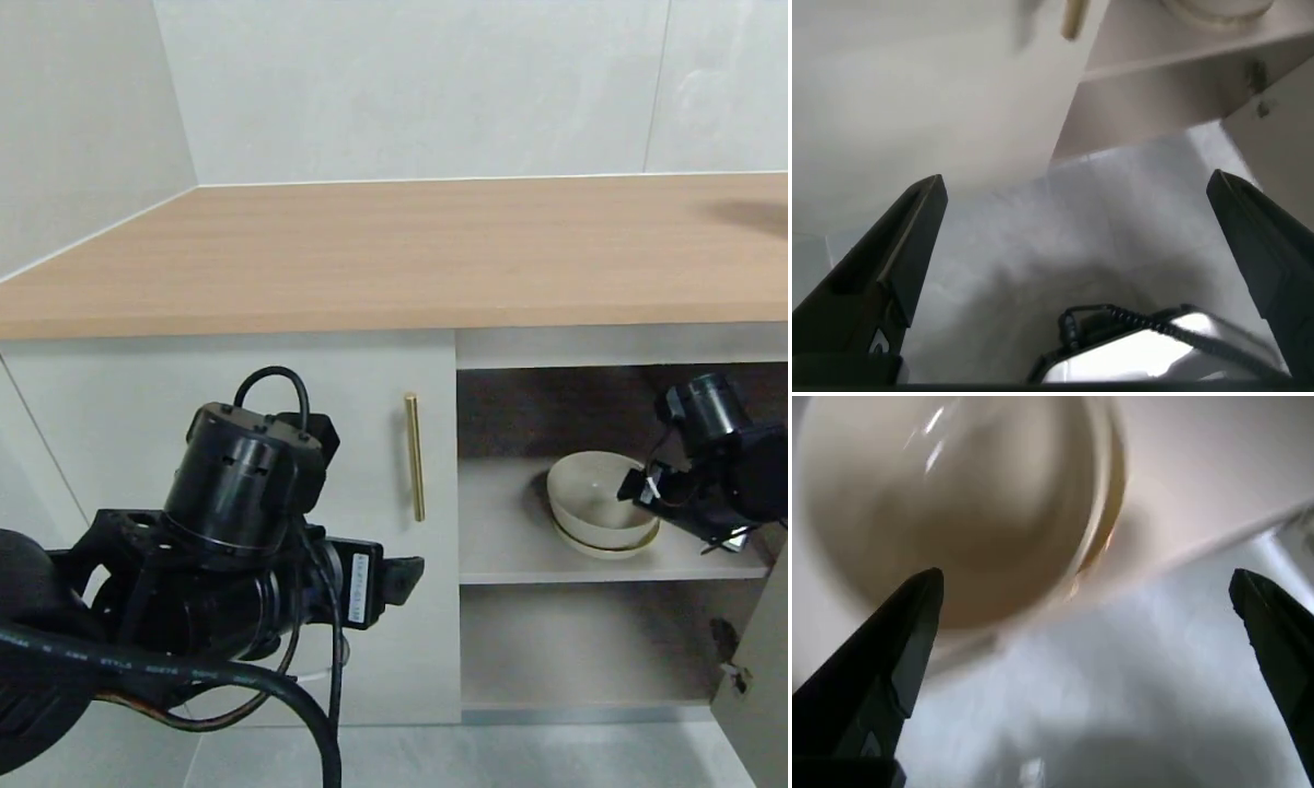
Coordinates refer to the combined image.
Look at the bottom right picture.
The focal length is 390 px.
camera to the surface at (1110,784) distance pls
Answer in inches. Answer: The camera is 26.6 inches from the surface at (1110,784).
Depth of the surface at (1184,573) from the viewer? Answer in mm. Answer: Somewhere near 620 millimeters.
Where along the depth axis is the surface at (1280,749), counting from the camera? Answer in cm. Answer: About 59.4 centimeters.
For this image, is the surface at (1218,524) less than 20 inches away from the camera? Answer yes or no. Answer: yes
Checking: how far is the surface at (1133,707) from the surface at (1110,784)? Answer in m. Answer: Best guess: 0.146 meters.
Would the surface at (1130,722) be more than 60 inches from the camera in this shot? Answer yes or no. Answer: no
